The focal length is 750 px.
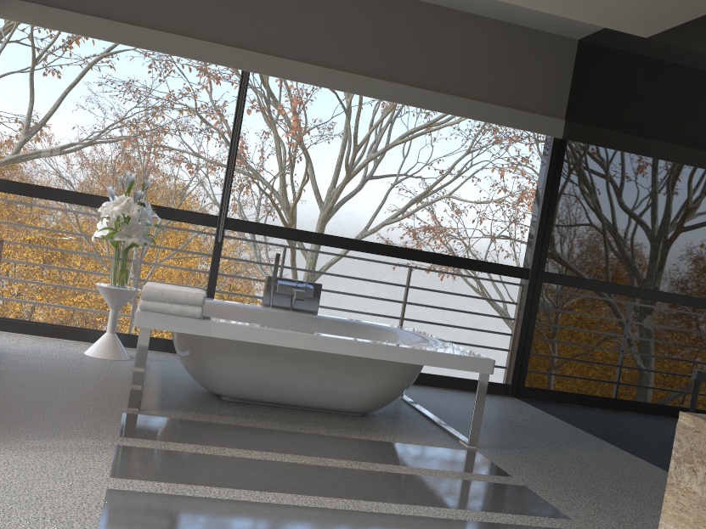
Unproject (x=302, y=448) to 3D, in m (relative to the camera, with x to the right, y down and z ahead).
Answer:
(-0.24, 0.88, 3.56)

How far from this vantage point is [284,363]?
4149 mm

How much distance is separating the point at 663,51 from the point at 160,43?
349 cm

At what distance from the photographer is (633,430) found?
4807 millimetres

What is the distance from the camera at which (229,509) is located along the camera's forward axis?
2601mm

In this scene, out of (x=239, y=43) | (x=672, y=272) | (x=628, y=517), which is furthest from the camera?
(x=239, y=43)

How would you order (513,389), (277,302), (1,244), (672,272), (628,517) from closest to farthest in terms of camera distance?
(628,517) < (1,244) < (672,272) < (277,302) < (513,389)

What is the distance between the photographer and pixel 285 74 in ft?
18.7

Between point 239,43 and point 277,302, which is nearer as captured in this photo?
point 277,302

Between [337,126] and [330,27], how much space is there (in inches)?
79.4

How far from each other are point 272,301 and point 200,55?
74.9 inches

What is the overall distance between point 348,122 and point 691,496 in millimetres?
16451

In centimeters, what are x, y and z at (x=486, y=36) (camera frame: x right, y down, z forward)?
(106, -182, 609)

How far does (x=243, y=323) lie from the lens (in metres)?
3.88

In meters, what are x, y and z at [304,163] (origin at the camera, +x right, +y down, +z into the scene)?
(-0.49, -1.02, 7.58)

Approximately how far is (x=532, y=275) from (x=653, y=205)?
4.86 ft

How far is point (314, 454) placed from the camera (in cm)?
349

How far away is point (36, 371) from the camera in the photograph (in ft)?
13.9

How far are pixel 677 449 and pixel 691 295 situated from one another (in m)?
2.93

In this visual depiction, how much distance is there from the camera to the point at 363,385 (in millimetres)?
4303

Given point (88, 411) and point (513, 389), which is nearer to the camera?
point (88, 411)

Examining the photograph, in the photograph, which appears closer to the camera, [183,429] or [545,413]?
[183,429]

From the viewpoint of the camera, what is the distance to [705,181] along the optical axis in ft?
14.9
